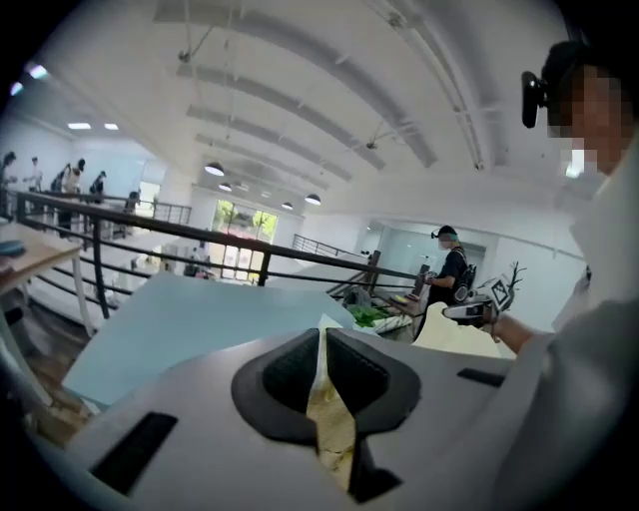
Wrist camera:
farthest of the spot at (x=242, y=159) and the spot at (x=205, y=221) = spot at (x=205, y=221)
the spot at (x=240, y=195) camera distance (m) = 6.3
which nearer the spot at (x=429, y=136) vs the spot at (x=310, y=318) = spot at (x=310, y=318)
the spot at (x=351, y=248) distance from lens (m) = 5.3
